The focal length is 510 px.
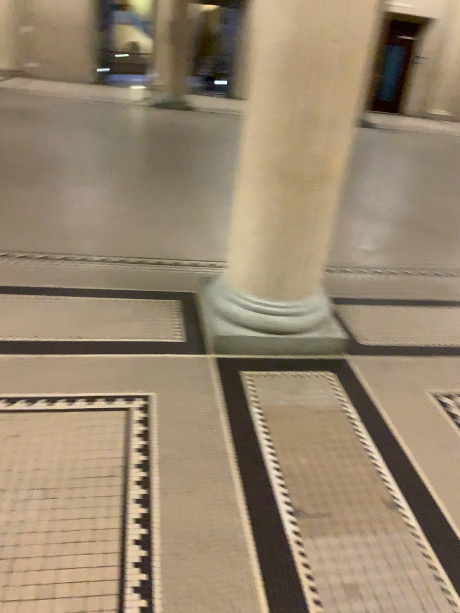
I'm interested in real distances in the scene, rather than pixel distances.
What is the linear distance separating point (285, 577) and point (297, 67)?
192cm

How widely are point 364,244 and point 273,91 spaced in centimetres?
242

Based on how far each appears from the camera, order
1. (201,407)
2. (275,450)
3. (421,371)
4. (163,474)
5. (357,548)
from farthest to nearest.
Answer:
(421,371) → (201,407) → (275,450) → (163,474) → (357,548)

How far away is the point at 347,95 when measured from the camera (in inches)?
85.9

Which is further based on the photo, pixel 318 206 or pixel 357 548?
pixel 318 206

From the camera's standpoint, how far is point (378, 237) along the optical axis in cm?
462

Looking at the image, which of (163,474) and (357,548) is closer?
(357,548)

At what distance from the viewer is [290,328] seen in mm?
2619

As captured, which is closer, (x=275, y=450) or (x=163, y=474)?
(x=163, y=474)

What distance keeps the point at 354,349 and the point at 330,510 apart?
1.16 metres

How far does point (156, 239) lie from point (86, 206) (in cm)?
100

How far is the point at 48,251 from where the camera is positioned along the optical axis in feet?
11.6

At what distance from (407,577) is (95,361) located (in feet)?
5.10

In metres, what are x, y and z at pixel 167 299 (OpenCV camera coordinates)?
(-0.37, 0.00, 3.08)

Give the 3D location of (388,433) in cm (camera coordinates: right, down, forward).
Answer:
(68, 57, 219)

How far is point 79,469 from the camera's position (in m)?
1.82

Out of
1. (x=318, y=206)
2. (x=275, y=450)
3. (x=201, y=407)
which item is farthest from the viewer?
(x=318, y=206)

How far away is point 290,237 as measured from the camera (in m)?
2.46

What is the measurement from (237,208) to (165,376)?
0.89 meters

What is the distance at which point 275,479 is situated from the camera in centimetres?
189

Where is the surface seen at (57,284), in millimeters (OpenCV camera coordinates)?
(-1039, -90, 3086)

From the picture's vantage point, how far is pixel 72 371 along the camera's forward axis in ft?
7.64

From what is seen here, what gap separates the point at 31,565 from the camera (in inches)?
58.2
